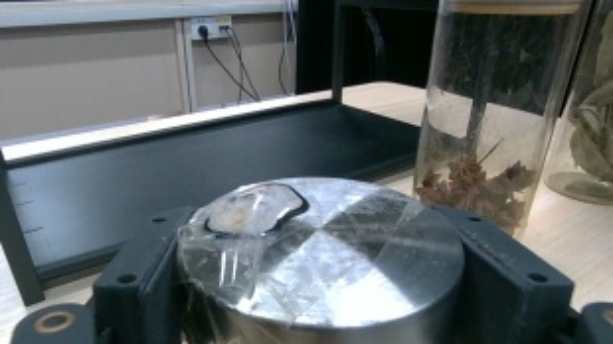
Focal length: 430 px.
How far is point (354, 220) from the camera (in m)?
0.07
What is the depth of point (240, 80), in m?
1.83
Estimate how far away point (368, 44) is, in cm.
150.7
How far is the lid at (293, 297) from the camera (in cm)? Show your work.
Actual size ~ 3.9 cm
Edge pixels: (190, 297), (453, 297)
Size in pixels = 453 - 190 = 263 px
Depth = focal length * actual size / size in pixels = 430 * 3.9 / 263 = 6.4 cm
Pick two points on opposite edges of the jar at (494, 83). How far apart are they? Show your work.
Actual size ~ 6.3 cm
Edge pixels: (431, 64), (559, 103)
Size in pixels = sqrt((559 - 431)**2 + (103 - 64)**2) = 134 px
